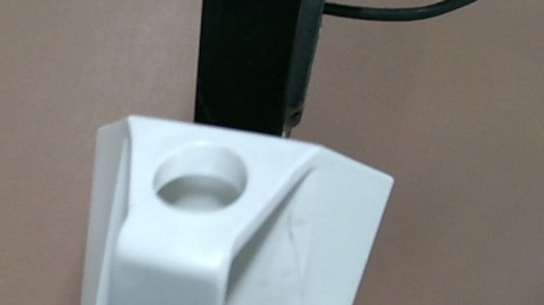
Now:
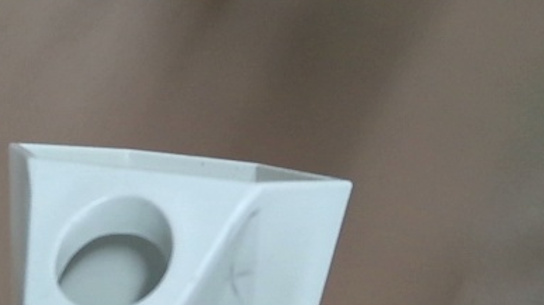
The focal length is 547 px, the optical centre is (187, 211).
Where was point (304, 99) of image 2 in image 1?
hidden
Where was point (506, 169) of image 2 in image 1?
[502, 223]
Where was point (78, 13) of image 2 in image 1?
[69, 171]
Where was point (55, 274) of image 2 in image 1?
moved
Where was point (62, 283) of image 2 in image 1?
moved
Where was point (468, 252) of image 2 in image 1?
out of view
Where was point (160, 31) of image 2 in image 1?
hidden
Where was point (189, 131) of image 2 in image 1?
hidden
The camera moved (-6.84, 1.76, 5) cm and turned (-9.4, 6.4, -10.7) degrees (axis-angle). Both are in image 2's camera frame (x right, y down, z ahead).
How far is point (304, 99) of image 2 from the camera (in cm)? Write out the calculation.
Same point in image 1: hidden, so can't triangulate
Depth by eye: about 54.8 cm
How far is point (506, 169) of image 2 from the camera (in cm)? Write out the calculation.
Same point in image 1: (502, 223)
Lens distortion: small
Corrected for the turn = (502, 223) rotated by (9.4, -6.4, 10.7) degrees = (427, 185)
Shift in x = 427 - 506 = -79 px
Pixels from centre = 427 - 187 = 240 px
Depth = (focal length * move right - pixels from centre * move ahead) / shift = (547 * (-6.84) - 240 * 5) / (-79) = (-3741.48 - 1200) / (-79) = -4941.48 / (-79) = 62.6 cm
